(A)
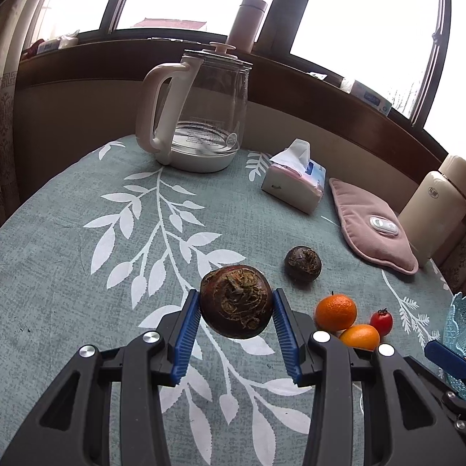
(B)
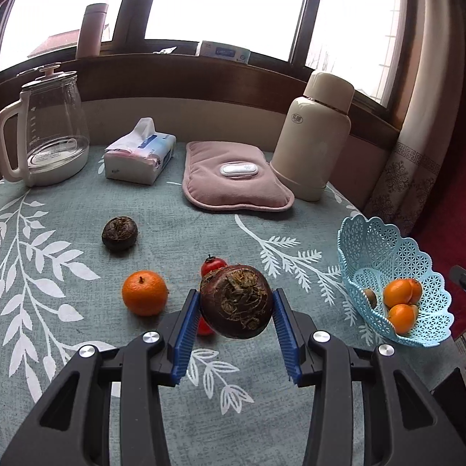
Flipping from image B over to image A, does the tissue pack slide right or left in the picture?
Right.
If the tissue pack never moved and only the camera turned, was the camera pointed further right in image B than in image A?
Yes.
